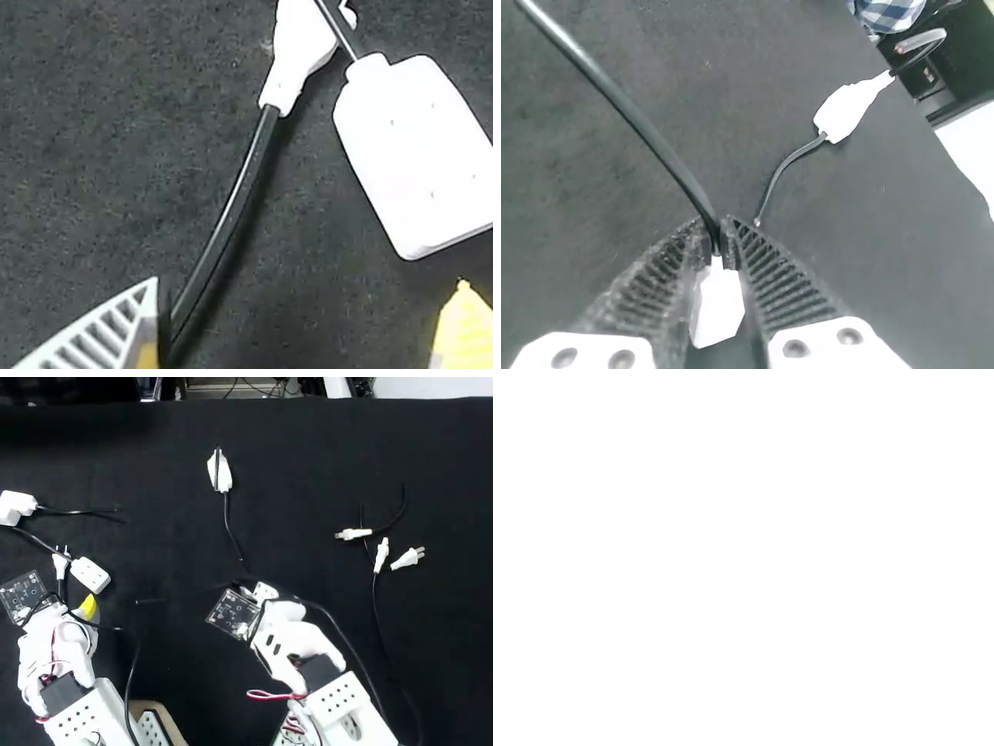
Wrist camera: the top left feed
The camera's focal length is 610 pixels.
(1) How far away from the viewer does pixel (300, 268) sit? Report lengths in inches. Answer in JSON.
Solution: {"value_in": 6.7}
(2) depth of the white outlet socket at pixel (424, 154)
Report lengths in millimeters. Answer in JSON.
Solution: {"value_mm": 160}
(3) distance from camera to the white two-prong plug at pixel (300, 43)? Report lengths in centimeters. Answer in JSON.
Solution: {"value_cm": 18.4}
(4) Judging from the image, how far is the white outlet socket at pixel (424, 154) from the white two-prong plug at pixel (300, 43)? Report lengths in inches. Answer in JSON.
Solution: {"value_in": 2.0}
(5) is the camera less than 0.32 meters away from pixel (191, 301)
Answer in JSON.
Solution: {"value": true}
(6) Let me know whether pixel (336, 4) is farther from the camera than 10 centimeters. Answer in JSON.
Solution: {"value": true}
